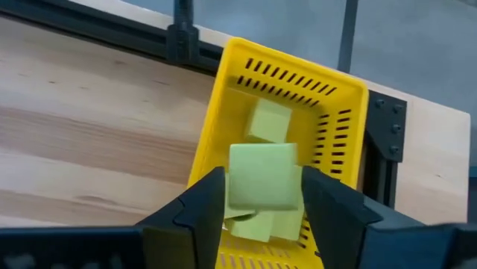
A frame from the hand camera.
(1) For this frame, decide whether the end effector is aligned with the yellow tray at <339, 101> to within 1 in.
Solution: nope
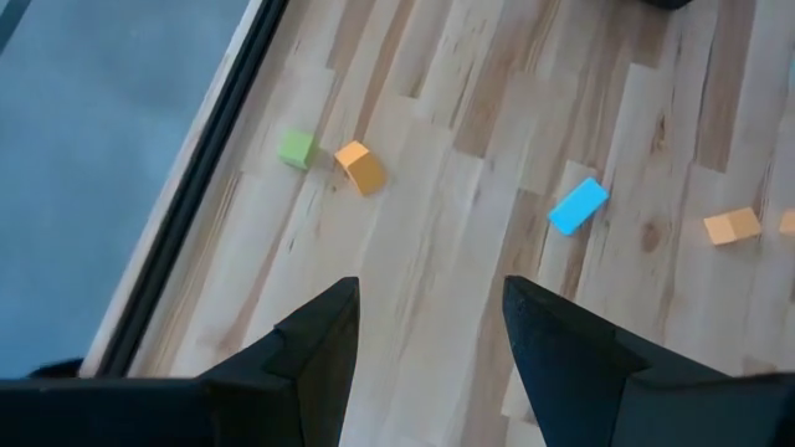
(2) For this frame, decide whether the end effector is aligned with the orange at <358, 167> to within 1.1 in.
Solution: nope
